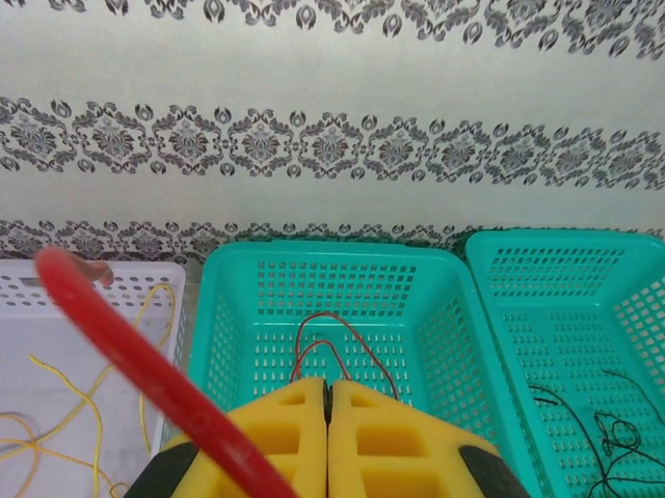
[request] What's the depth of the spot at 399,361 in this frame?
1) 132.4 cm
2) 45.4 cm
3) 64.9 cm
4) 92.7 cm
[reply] 2)
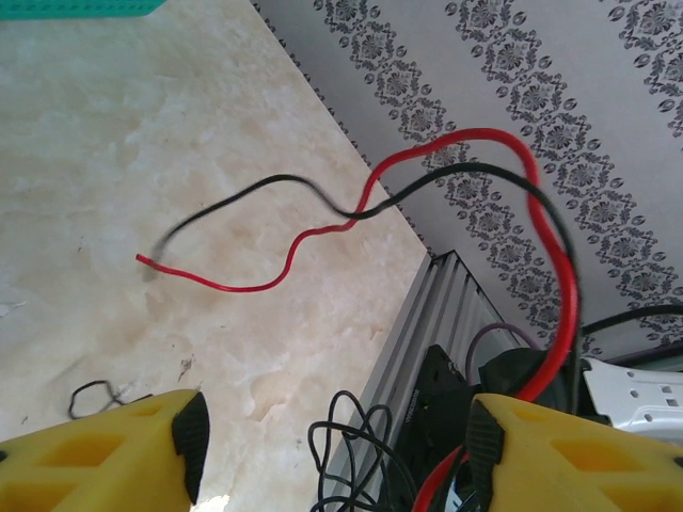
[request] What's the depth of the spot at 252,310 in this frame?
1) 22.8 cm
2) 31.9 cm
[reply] 2)
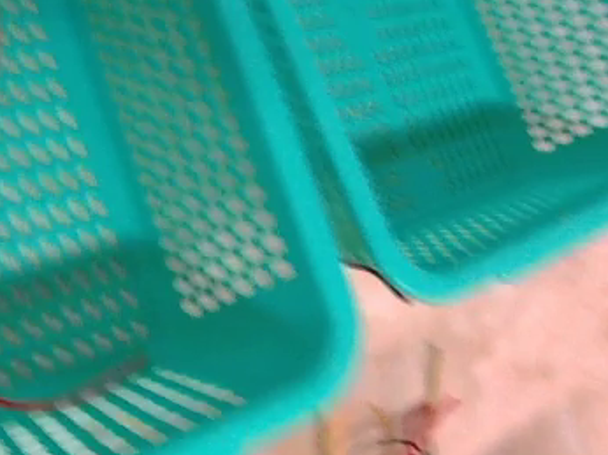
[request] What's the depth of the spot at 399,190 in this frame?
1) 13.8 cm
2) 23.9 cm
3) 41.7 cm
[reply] 3)
